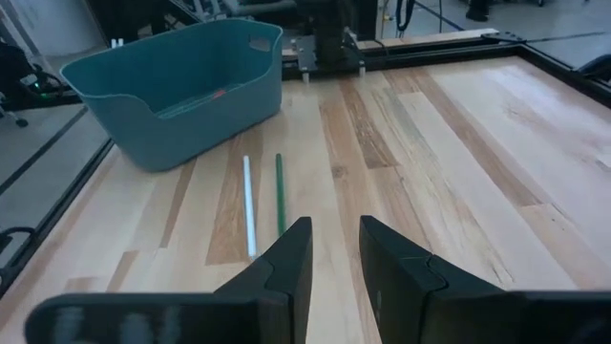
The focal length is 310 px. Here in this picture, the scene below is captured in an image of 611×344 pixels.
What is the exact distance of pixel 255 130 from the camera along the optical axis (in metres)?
0.471

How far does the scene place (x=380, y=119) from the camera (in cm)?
46.5

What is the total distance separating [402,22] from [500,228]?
4.670ft

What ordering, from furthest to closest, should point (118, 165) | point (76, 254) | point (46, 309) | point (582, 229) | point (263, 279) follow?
point (118, 165), point (76, 254), point (582, 229), point (263, 279), point (46, 309)

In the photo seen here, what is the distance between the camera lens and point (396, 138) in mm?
426

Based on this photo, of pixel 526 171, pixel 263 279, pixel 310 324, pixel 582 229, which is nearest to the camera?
pixel 263 279

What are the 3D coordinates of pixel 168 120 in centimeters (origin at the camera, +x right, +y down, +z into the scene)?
(-16.2, -6.2, 36.2)

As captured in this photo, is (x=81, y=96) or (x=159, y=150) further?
(x=159, y=150)

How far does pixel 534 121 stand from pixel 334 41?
0.348 m

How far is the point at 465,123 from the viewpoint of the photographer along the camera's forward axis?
0.439m

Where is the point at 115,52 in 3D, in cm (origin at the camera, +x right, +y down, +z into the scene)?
(-27.7, -17.7, 44.6)

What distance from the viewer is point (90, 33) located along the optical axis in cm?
319.3

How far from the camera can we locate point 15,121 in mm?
567

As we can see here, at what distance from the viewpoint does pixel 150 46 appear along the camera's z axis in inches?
18.64

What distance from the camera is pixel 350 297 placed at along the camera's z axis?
0.839 feet

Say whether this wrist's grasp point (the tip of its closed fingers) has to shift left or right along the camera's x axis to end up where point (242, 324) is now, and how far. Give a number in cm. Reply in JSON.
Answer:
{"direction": "left", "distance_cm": 1.8}

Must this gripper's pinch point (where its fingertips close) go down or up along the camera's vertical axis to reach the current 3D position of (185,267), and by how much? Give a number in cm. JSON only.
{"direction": "down", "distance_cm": 7.0}

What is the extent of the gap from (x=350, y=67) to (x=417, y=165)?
28.4 centimetres

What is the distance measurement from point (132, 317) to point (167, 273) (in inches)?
11.22

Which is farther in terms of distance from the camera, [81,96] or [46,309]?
[81,96]

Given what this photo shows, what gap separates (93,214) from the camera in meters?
0.356

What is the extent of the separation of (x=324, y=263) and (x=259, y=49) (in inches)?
14.66

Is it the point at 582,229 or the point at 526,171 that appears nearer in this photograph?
the point at 582,229

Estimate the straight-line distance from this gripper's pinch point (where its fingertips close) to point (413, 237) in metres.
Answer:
0.214

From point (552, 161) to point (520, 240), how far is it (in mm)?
144

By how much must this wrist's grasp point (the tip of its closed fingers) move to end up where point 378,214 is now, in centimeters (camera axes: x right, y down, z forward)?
(6.4, 2.4, 21.4)

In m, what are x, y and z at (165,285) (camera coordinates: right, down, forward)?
(-0.128, 0.101, 0.278)
